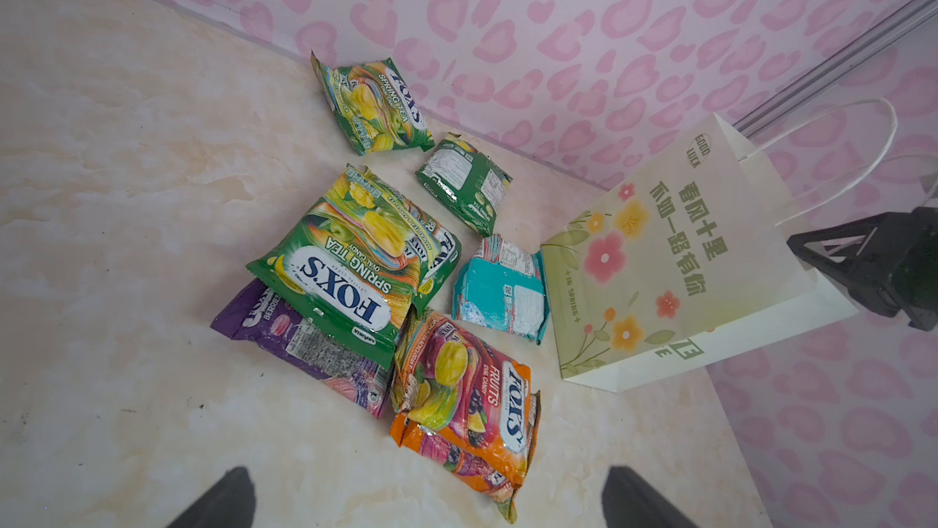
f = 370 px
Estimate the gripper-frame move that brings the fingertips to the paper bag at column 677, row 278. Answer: Right by 274 millimetres, down by 91 millimetres, forward by 288 millimetres
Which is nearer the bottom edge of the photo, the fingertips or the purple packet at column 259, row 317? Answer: The fingertips
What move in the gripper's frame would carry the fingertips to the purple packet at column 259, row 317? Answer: Left by 132 millimetres, down by 74 millimetres, forward by 195 millimetres
